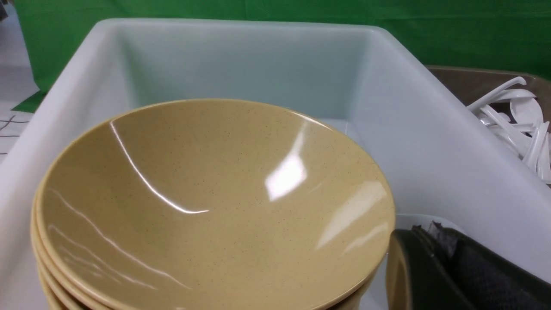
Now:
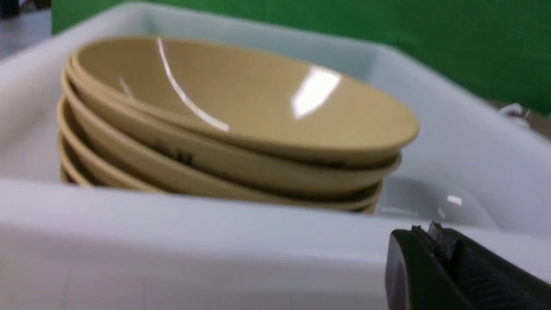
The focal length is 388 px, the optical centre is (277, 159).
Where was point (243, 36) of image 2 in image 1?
[224, 40]
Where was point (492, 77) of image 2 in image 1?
[494, 44]
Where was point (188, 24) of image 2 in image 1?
[165, 36]
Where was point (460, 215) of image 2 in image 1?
hidden
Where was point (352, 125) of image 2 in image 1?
[334, 179]
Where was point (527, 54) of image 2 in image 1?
[532, 16]
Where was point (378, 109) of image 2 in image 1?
[359, 164]
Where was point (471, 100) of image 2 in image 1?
[463, 111]
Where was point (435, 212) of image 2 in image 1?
hidden
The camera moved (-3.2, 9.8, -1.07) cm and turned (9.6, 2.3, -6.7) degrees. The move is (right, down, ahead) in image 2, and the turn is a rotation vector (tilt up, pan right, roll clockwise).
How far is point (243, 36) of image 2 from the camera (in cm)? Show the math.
Same point in image 1: (224, 40)
Lens distortion: small
Corrected for the turn = (224, 40) rotated by (-9.6, -2.3, 6.7) degrees = (220, 102)
Disparity in y = 102 - 36 = 66 px
Pixels from centre = 102 - 159 = -57 px
Depth = (focal length * move down - pixels from centre * move ahead) / disparity = (388 * 9.8 - (-57) * (-1.07)) / 66 = (3802.4 - 60.99) / 66 = 3741.41 / 66 = 56.7 cm
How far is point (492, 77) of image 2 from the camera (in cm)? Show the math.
Same point in image 1: (494, 44)
Lens distortion: small
Corrected for the turn = (494, 44) rotated by (-9.6, -2.3, 6.7) degrees = (476, 137)
Disparity in y = 137 - 77 = 60 px
Pixels from centre = 137 - 159 = -22 px
Depth = (focal length * move down - pixels from centre * move ahead) / disparity = (388 * 9.8 - (-22) * (-1.07)) / 60 = (3802.4 - 23.54) / 60 = 3778.86 / 60 = 63.0 cm
